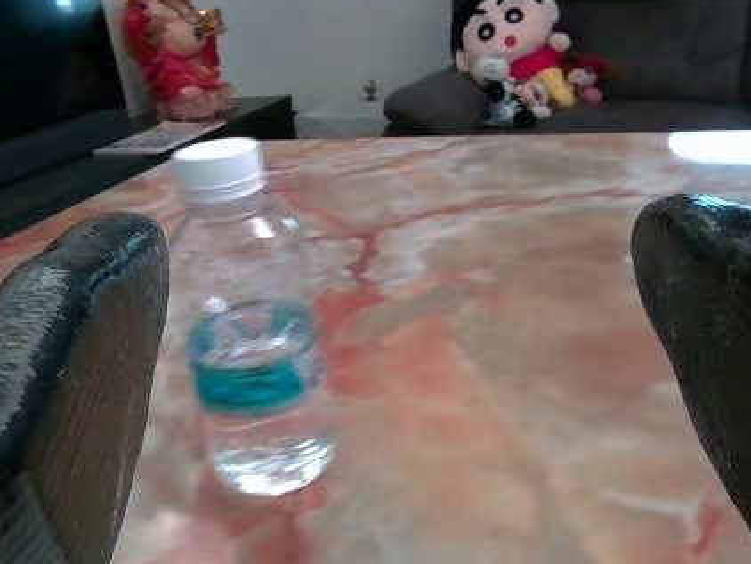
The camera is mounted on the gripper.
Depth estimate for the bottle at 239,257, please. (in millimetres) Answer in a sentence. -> The z-distance from the camera to the bottle at 239,257 is 250 mm.
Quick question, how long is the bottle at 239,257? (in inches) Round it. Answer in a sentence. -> The actual length of the bottle at 239,257 is close to 5 in.
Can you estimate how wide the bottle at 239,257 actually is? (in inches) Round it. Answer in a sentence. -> The true width of the bottle at 239,257 is 2 in.
